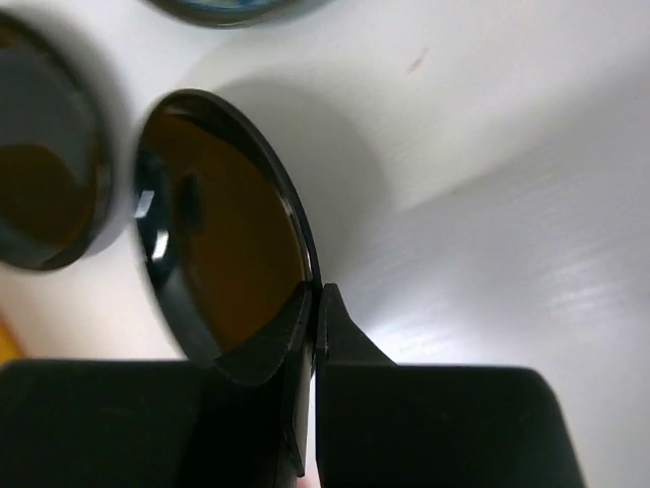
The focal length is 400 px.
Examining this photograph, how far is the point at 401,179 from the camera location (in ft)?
0.62

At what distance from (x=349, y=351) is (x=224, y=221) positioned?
0.12 m

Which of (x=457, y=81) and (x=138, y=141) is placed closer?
(x=457, y=81)

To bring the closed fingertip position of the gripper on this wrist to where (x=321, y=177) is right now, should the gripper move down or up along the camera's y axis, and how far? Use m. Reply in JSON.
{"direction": "up", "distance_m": 0.051}

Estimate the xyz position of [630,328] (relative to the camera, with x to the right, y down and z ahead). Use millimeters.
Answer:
(134, 40, 179)

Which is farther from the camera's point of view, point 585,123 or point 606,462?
point 606,462

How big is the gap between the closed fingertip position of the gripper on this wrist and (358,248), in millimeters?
60

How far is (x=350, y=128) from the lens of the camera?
7.48 inches

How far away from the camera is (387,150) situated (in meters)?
0.19

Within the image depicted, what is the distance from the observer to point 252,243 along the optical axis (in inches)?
7.13

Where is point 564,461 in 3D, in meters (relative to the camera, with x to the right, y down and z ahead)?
(0.017, 0.016, 0.029)

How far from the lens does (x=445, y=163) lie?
18.3 centimetres

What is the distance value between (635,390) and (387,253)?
0.13 meters

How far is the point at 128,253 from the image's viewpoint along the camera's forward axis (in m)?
0.25

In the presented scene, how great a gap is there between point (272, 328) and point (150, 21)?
188mm

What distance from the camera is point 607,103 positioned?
0.16m

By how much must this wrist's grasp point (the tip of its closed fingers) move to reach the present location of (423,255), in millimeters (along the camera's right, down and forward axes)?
(50, -12, 47)

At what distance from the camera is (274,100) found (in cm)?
19.6

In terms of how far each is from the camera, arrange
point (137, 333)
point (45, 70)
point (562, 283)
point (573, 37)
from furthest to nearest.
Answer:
point (137, 333)
point (45, 70)
point (562, 283)
point (573, 37)

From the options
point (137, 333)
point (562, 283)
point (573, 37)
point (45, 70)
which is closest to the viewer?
point (573, 37)

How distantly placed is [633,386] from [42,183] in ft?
1.12

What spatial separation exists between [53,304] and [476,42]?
30.7 centimetres

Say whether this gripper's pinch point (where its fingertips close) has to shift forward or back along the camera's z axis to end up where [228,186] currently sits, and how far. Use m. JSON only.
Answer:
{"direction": "forward", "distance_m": 0.031}

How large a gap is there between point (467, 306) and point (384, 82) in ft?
0.37

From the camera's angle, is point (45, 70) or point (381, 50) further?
point (45, 70)

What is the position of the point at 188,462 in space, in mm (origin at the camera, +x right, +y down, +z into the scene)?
(-12, 18, 31)

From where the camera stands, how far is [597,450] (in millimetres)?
197
